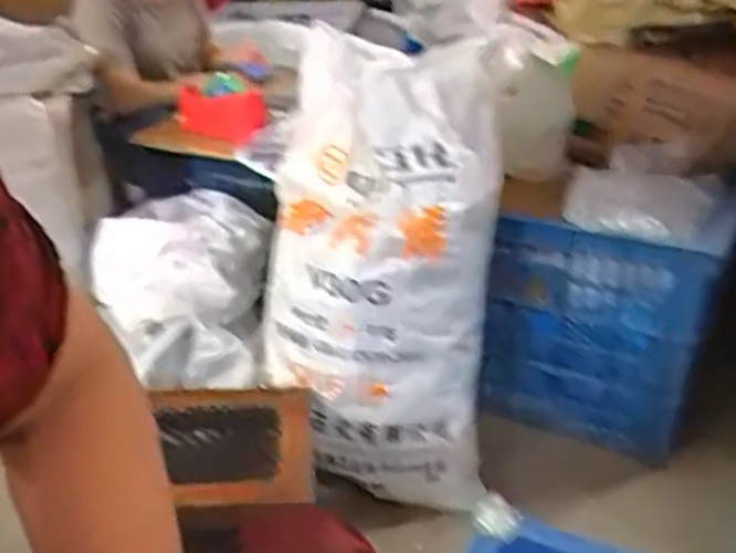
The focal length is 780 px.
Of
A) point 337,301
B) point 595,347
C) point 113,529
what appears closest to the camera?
point 113,529

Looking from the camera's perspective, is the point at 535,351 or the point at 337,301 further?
the point at 535,351

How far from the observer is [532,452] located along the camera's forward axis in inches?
63.39

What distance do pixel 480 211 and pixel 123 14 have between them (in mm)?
1202

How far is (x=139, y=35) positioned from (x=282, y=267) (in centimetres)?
102.1

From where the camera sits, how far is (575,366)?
1.38m

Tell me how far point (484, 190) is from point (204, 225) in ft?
2.07

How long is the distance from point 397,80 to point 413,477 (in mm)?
609

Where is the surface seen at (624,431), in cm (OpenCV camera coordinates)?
(45.0, 27.2, 136.9)

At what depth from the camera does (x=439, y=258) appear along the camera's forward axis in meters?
1.13

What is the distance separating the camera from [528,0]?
4.898 feet

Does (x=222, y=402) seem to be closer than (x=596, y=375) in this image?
Yes

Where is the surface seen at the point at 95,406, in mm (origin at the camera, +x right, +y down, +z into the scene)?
(-140, 67, 402)

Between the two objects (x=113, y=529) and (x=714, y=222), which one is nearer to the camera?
(x=113, y=529)

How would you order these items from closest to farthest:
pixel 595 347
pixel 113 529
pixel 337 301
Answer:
pixel 113 529 < pixel 337 301 < pixel 595 347

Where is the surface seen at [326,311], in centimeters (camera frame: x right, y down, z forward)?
(-6.1, 5.1, 114.7)

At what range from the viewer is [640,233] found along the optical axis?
123.1cm

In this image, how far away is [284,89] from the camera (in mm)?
1914

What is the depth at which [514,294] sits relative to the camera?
1389mm

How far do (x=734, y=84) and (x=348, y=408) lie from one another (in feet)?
3.29

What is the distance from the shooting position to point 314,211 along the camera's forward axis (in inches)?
48.46

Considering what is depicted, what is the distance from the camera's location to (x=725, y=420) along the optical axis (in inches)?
53.71

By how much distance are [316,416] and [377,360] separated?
13.4 centimetres
